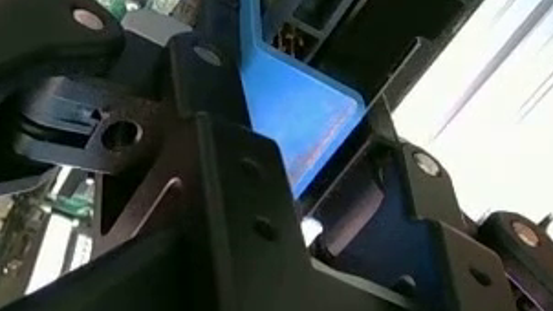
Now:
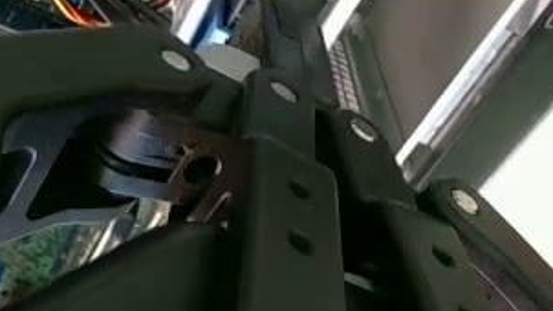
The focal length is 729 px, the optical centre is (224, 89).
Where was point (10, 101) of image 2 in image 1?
on the gripper
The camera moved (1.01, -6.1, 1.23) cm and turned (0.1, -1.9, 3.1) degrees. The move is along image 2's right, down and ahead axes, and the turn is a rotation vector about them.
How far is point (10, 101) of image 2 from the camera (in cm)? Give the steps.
Same point in image 1: it moves with the camera, so can't triangulate
Depth ~ 9.0 cm
